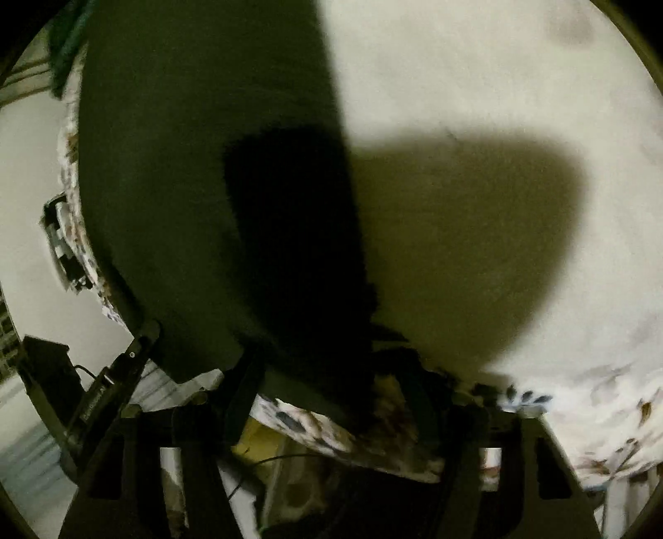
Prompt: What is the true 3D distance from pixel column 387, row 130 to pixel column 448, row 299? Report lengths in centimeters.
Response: 5.2 centimeters

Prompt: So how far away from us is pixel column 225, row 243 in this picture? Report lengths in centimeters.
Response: 9.6 centimeters

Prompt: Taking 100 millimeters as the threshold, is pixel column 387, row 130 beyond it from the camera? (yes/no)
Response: no

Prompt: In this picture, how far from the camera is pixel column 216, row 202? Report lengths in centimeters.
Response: 8.8 centimeters

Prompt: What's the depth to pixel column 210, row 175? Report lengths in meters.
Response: 0.082 meters

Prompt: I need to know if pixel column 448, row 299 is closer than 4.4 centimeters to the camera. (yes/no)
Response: no

